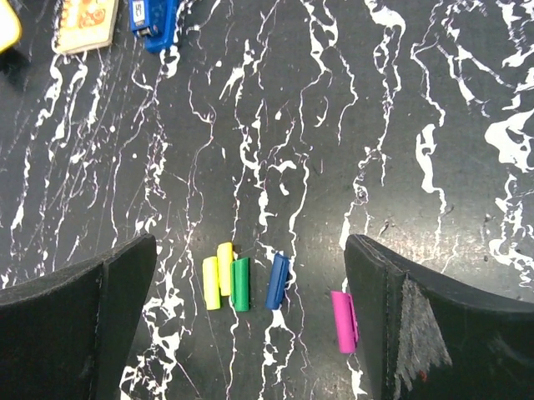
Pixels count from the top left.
Going by the photo, to move the yellow-ended pen at x=210, y=274 to where the magenta cap at x=342, y=300 is, would you go right or left?
Answer:
right
Which is it in the photo: is the green-capped pen at x=239, y=266 to the left or to the right of the magenta cap at x=342, y=300?
Answer:
left
Is the blue-ended pen at x=280, y=264 currently to the left of your hand? True or false?
Answer:
false
Would the fingertips stop short of the green-capped pen at x=239, y=266 with the gripper advancing 6 cm? True or false?
Answer:
false
